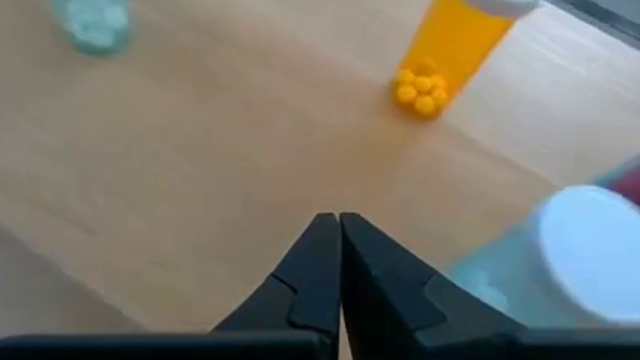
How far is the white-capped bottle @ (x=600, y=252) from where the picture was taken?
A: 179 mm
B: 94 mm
B: 94 mm
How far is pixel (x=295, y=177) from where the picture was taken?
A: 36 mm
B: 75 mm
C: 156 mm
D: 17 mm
C: 156 mm
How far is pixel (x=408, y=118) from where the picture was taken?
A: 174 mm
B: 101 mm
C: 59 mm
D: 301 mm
A: 174 mm
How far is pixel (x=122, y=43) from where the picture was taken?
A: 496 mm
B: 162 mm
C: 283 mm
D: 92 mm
B: 162 mm
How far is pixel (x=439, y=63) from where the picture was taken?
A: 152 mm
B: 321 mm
A: 152 mm
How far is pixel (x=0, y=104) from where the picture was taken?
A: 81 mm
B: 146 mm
B: 146 mm
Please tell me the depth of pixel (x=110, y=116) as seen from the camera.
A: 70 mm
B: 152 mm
B: 152 mm
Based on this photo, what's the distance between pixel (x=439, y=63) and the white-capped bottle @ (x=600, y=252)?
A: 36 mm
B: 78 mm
B: 78 mm
